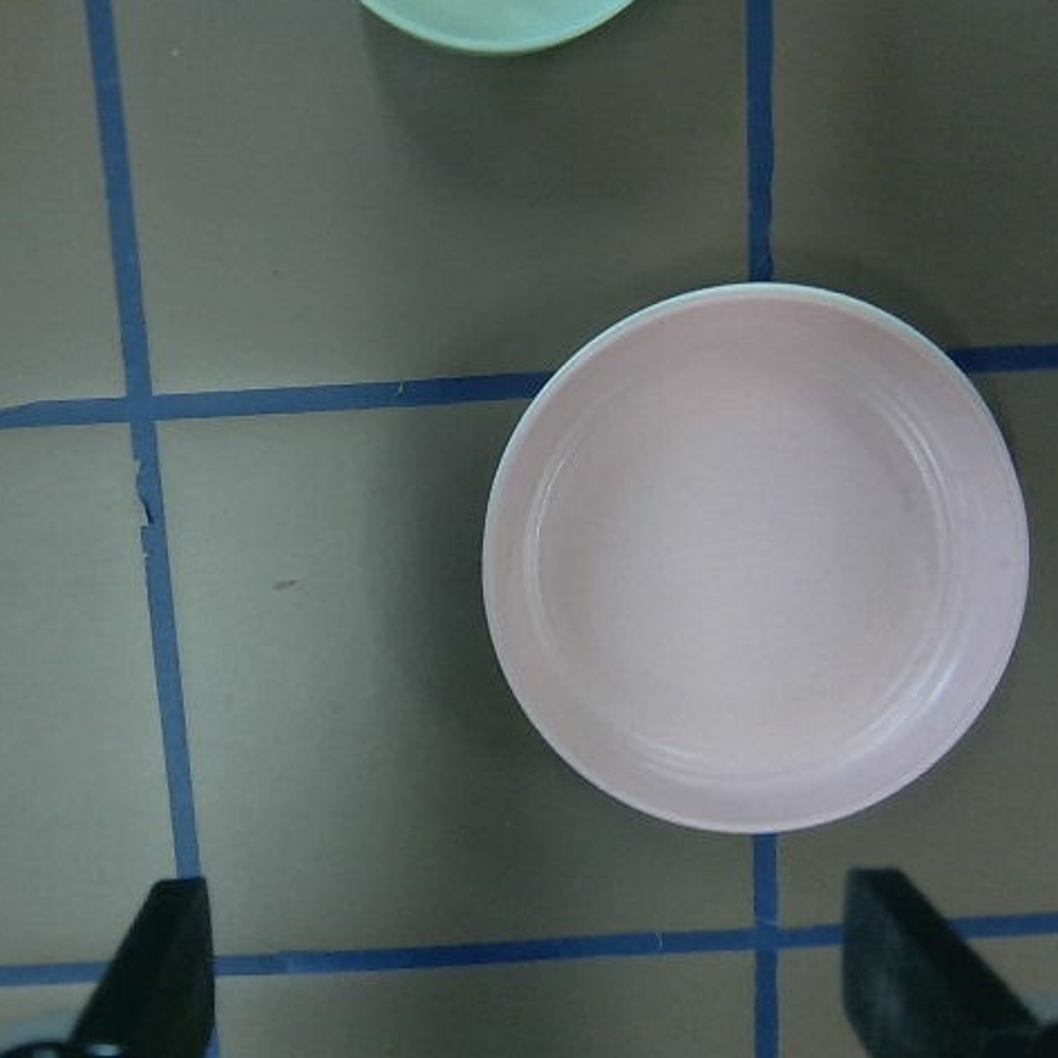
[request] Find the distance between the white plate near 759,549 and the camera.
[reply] The camera is 0.411 m from the white plate near 759,549.
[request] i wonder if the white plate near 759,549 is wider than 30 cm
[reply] No.
